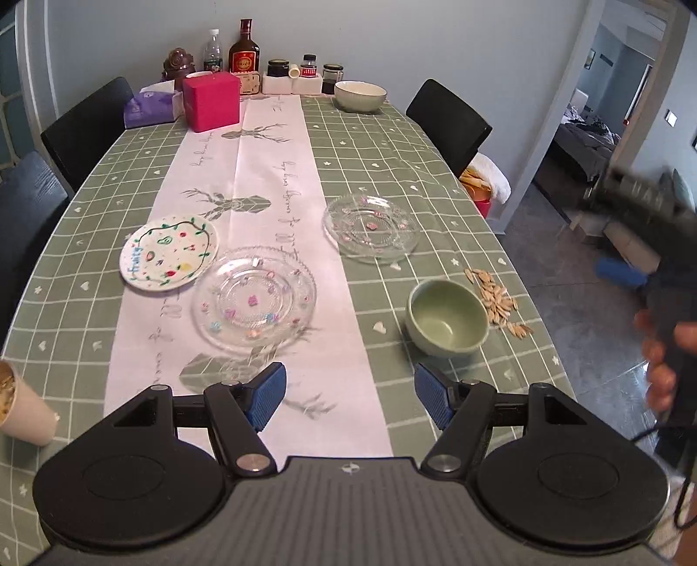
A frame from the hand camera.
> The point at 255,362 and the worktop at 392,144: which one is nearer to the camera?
the point at 255,362
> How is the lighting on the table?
Bright and fairly even
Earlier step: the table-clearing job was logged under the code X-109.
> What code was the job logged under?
X-109
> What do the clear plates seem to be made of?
They seem to be made of glass or clear plastic.
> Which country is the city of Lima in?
Peru
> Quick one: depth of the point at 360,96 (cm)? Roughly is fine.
roughly 74 centimetres
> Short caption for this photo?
Gripper over a dining table
